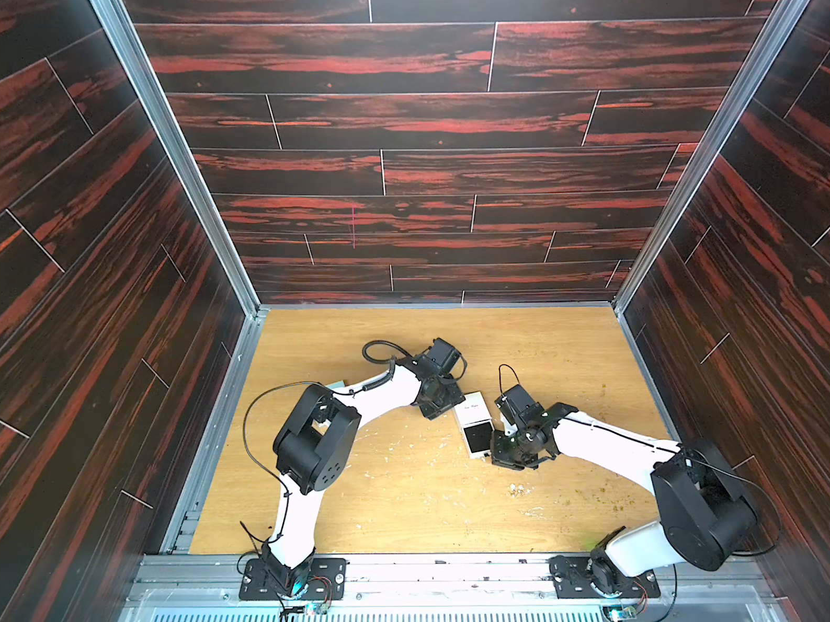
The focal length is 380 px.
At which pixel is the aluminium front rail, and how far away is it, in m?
(456, 588), 0.749 m
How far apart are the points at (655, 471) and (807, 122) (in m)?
0.682
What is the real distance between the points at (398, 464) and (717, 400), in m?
0.737
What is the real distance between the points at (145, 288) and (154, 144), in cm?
31.5
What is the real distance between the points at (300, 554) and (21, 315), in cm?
54.1
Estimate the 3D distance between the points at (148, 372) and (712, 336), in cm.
123.0
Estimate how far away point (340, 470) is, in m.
0.555
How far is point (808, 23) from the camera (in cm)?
67.1
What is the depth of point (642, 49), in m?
0.724
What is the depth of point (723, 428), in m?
0.836
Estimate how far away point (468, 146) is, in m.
0.855
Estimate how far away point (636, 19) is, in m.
0.688
